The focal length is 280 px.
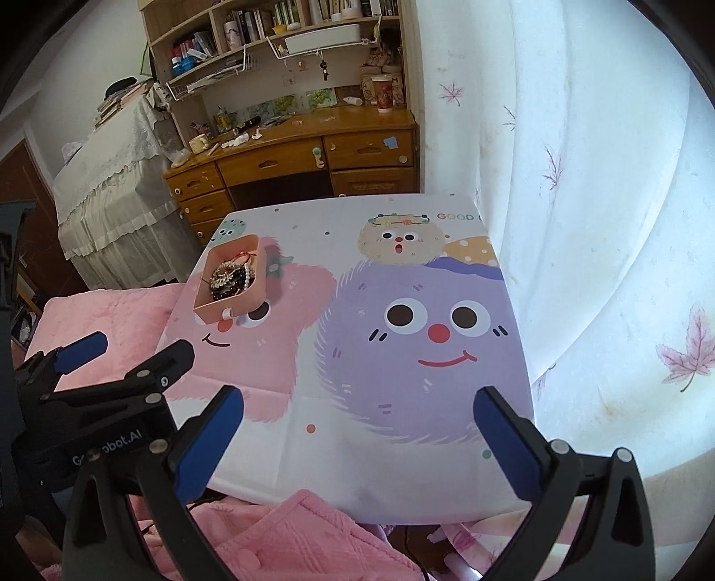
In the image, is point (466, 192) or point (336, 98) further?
point (336, 98)

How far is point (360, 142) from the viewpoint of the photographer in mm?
888

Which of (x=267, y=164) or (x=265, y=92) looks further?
(x=265, y=92)

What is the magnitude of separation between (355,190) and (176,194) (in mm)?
914

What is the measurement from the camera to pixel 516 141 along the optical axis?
278 mm

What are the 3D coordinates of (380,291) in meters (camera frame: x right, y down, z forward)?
(0.037, -0.027, 0.457)

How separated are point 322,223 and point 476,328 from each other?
399 millimetres

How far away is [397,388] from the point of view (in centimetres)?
35.6

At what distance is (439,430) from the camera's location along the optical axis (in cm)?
31.4

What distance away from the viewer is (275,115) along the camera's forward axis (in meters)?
1.229

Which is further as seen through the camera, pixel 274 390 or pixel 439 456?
pixel 274 390

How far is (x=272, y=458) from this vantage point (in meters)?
0.316

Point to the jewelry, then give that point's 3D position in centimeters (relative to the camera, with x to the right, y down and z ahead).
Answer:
(232,279), at (-25.5, -5.7, 51.0)

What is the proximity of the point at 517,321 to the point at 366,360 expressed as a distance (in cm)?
24.8

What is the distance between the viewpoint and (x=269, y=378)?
38.8 centimetres

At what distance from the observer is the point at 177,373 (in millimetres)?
119

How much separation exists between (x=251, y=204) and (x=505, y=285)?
1.253 metres

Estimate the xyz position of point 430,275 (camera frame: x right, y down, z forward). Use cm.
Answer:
(12.4, -5.6, 46.4)
